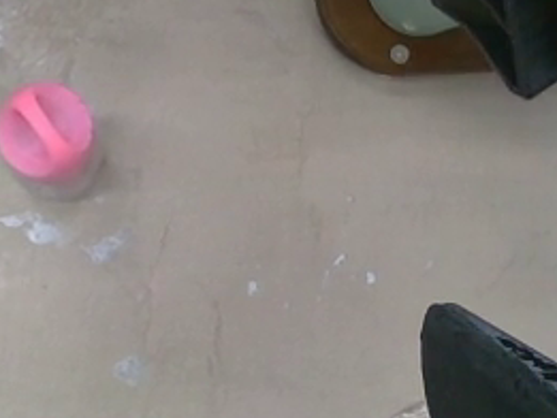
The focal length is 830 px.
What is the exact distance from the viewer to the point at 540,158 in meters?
0.53

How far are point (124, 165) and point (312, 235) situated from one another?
0.12m

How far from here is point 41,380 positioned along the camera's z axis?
0.46 m

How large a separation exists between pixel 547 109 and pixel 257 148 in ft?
0.61

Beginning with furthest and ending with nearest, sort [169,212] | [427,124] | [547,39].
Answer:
[427,124] > [169,212] > [547,39]

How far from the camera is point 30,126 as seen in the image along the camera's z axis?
336mm

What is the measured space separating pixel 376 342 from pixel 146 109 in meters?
0.19

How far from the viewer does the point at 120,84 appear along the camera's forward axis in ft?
1.56

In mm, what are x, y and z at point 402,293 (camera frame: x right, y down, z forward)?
(73, 50, 505)

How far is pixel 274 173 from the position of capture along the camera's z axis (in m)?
0.49

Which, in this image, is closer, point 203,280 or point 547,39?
point 547,39

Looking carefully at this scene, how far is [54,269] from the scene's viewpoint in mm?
462

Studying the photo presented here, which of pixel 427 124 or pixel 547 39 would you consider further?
pixel 427 124

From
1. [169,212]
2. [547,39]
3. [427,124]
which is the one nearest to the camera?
[547,39]

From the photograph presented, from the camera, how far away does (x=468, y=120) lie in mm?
520

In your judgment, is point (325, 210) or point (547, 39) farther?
point (325, 210)

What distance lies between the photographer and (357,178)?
50.3 cm

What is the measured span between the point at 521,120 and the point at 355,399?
0.658 feet

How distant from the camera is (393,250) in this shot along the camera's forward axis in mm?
505

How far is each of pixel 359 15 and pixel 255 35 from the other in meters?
0.06

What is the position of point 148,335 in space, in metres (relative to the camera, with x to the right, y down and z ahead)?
(-0.074, 0.072, 0.471)

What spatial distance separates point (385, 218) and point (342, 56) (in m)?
0.10

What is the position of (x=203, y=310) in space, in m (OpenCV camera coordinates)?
(-0.043, 0.058, 0.479)
